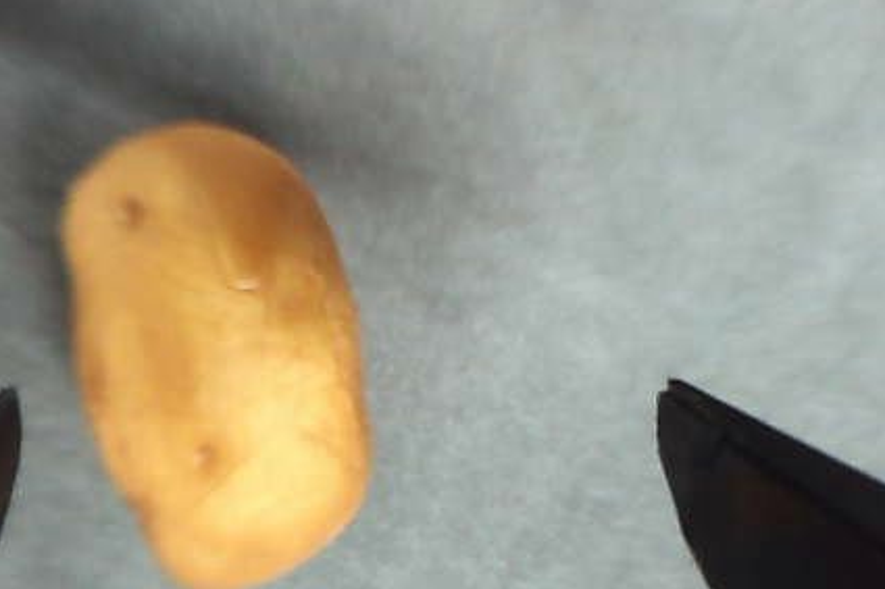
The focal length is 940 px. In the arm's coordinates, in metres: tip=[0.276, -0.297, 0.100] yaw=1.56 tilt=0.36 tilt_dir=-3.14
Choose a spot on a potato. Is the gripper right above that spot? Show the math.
Potato: at (219, 348)
Spot straight below the gripper: (344, 363)
Offset right in the picture ≈ -0.023 m
Offset up in the picture ≈ 0.004 m
Picture right, in the arm's axes = (cos(yaw), sin(yaw)) = (cos(1.56), sin(1.56)) = (0.011, 1.000)
Picture up, in the arm's axes = (-sin(yaw), cos(yaw)) = (-1.000, 0.011)
Move = offset right × picture right + offset up × picture up = -0.023 × (0.011, 1.000) + 0.004 × (-1.000, 0.011) = (-0.004, -0.023) m
New position = tip + move = (0.276, -0.297) + (-0.004, -0.023) = (0.272, -0.320) m
Distance to move = √((-0.004)² + (-0.023)²) = 0.023 m
Lined up (within 0.02 m)? 0.023 ≥ 0.02, so no
